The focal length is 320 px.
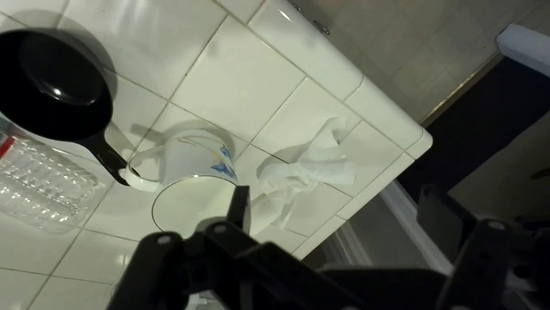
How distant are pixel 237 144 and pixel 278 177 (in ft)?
0.25

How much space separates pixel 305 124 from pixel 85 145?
9.64 inches

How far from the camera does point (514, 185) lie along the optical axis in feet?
7.49

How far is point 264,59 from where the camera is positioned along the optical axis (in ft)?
1.10

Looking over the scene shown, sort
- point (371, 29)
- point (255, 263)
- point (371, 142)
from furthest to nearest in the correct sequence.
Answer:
point (371, 29) > point (371, 142) > point (255, 263)

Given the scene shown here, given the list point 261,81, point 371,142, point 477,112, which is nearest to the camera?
point 261,81

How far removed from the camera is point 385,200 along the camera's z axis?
5.462ft

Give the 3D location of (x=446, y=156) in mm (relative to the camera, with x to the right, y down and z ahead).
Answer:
(1038, -1, 1932)

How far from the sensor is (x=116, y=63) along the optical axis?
0.30 metres

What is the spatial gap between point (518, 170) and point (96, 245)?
101.88 inches

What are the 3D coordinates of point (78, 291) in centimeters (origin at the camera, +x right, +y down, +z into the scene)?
(-31.4, 21.3, 50.0)

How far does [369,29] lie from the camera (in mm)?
1437

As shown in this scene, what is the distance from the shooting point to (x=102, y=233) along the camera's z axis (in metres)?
0.43

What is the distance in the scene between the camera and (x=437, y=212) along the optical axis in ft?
0.47

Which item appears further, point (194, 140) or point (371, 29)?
point (371, 29)

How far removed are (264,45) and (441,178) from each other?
6.721ft

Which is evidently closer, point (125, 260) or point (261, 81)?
point (261, 81)

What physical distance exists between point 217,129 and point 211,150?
2.29 inches

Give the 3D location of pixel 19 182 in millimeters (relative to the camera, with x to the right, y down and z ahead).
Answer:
(-275, 27, 337)

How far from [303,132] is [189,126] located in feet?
0.47

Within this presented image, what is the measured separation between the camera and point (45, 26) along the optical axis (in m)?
0.27

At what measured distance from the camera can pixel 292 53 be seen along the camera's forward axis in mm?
341
